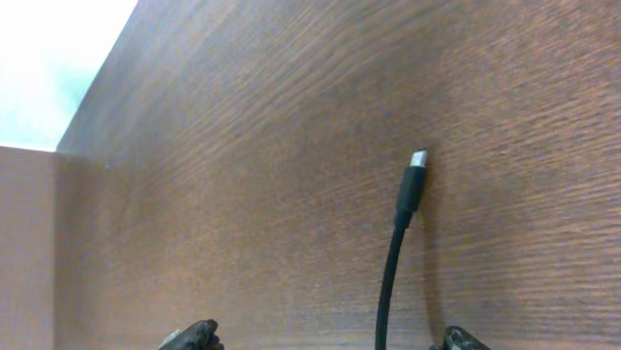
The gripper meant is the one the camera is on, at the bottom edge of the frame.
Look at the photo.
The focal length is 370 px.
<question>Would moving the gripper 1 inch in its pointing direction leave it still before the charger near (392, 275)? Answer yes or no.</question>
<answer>yes</answer>
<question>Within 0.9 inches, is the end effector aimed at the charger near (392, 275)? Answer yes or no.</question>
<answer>no</answer>
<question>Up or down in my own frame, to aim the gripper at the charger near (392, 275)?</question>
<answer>down</answer>
